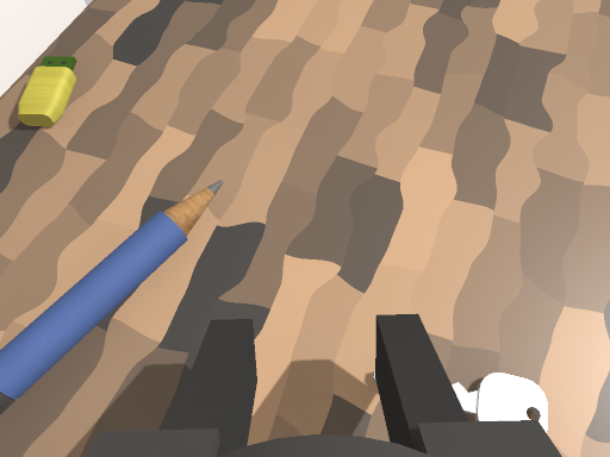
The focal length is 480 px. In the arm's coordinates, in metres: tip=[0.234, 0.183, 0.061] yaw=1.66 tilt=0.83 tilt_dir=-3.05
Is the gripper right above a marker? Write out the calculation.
Marker: at (95, 295)
Going straight down, the gripper lands at: (315, 363)
Error right in the image: about -0.069 m
Error up in the image: about 0.019 m
Image right, in the arm's axes = (cos(yaw), sin(yaw)) = (cos(1.66), sin(1.66)) = (-0.089, 0.996)
Image up, in the arm's axes = (-sin(yaw), cos(yaw)) = (-0.996, -0.089)
Move = error right * image right + error up * image up = -0.069 * (-0.089, 0.996) + 0.019 * (-0.996, -0.089) = (-0.013, -0.070) m
Target = tip + move = (0.234, 0.183) + (-0.013, -0.070) = (0.221, 0.113) m
Length of the move = sqrt((-0.013)^2 + (-0.070)^2) = 0.071 m
Lined up (within 0.02 m)? 0.071 >= 0.02, so no
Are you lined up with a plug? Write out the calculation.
Plug: at (48, 92)
Going straight down, the gripper lands at: (315, 363)
Error right in the image: about -0.109 m
Error up in the image: about 0.116 m
Image right, in the arm's axes = (cos(yaw), sin(yaw)) = (cos(1.66), sin(1.66)) = (-0.089, 0.996)
Image up, in the arm's axes = (-sin(yaw), cos(yaw)) = (-0.996, -0.089)
Move = error right * image right + error up * image up = -0.109 * (-0.089, 0.996) + 0.116 * (-0.996, -0.089) = (-0.106, -0.119) m
Target = tip + move = (0.234, 0.183) + (-0.106, -0.119) = (0.128, 0.064) m
Length of the move = sqrt((-0.106)^2 + (-0.119)^2) = 0.159 m
Lined up (within 0.02 m)? 0.159 >= 0.02, so no
